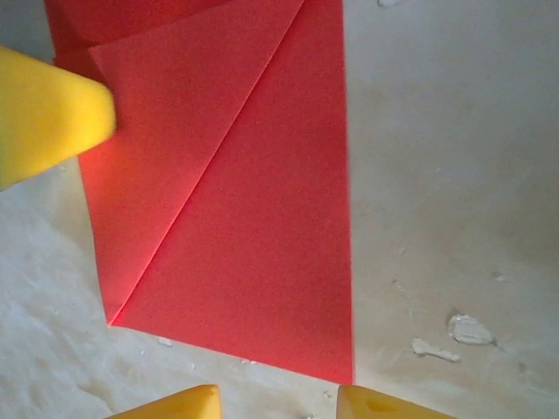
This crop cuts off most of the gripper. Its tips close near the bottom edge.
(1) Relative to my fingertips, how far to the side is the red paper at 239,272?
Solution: Left 11 millimeters.
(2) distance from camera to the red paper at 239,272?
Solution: Roughly 118 millimeters.
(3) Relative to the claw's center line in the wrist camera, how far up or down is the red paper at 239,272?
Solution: Up 16 millimeters.
